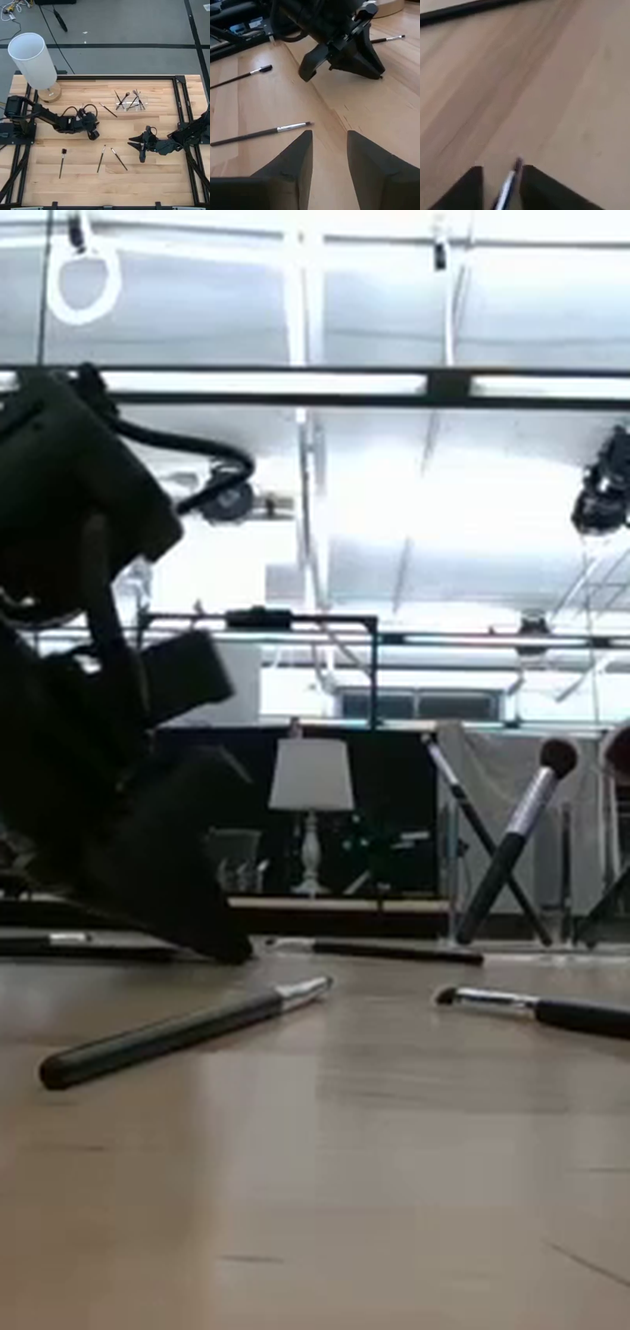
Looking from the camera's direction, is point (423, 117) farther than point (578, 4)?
No

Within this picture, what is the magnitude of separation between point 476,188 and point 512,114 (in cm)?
3.7

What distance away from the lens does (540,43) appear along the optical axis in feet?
0.433

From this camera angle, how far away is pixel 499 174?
0.099m

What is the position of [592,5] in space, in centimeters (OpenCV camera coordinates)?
(3.0, -4.4, 14.4)

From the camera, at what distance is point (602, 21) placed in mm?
139

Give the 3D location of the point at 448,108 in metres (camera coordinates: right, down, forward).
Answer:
(-0.029, 0.001, 0.111)

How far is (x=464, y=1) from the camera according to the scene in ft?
0.461

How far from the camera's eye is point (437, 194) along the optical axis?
9.3 centimetres

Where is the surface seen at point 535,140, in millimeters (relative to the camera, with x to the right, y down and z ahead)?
(3, 13, 107)

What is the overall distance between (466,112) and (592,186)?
52mm

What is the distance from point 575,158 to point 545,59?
44 millimetres

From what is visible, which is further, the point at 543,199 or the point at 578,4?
the point at 578,4

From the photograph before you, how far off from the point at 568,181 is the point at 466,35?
7.5 centimetres

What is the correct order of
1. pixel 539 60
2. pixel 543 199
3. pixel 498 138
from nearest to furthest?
1. pixel 543 199
2. pixel 498 138
3. pixel 539 60

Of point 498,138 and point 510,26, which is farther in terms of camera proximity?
point 510,26

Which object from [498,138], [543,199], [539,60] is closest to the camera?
[543,199]

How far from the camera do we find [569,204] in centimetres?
7.6

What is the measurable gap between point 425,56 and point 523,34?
0.043 metres

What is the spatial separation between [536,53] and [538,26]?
0.014m

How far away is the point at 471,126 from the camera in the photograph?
0.108m

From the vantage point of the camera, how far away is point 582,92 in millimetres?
120

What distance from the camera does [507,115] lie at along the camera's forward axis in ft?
0.365
